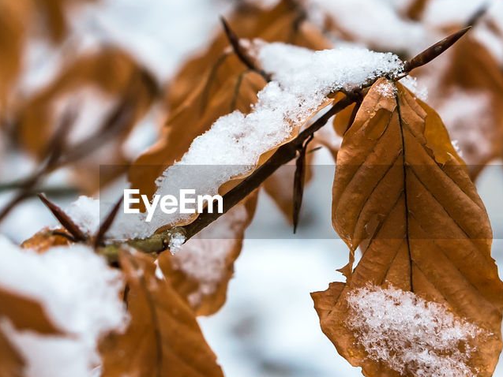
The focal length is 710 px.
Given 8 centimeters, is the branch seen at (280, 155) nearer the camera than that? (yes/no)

No

